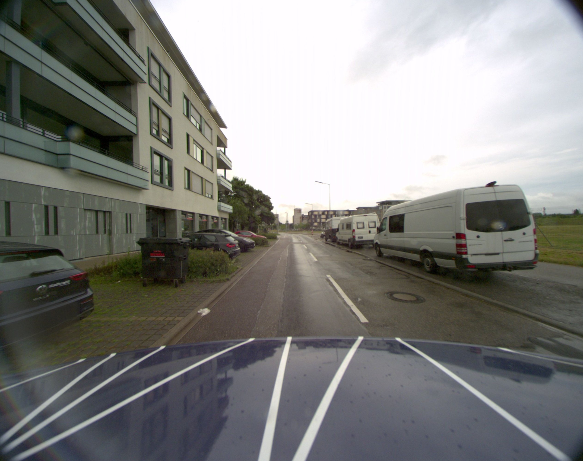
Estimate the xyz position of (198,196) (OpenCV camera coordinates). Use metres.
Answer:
(-10.05, -3.64, 22.60)

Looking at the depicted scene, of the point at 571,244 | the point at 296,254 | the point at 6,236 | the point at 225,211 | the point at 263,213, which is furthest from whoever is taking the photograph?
the point at 263,213

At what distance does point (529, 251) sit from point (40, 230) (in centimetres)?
1629

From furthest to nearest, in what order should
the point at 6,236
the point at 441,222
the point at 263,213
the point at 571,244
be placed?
the point at 263,213, the point at 571,244, the point at 6,236, the point at 441,222

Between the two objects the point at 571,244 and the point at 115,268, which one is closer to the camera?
the point at 115,268

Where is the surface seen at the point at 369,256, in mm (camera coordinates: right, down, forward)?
(4477, 1498, 12330)

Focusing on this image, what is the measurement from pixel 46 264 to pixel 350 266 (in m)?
8.75

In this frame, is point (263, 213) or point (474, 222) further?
point (263, 213)

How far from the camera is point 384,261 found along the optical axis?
10.4 meters

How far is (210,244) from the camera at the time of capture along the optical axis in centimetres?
948

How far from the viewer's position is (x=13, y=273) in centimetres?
278

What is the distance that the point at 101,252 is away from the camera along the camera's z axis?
11.1 meters

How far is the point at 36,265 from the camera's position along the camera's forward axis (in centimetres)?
280

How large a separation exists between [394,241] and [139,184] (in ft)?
49.1

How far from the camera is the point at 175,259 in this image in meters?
5.69

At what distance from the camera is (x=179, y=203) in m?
18.7

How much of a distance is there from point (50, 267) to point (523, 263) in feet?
31.7

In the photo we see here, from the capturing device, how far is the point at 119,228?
1211cm

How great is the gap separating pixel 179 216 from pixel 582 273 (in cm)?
2276

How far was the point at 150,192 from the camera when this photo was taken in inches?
585

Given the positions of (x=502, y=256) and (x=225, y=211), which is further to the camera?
(x=225, y=211)

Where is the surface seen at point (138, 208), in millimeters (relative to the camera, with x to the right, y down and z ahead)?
(-10045, -1407, 13700)

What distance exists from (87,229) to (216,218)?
1830cm
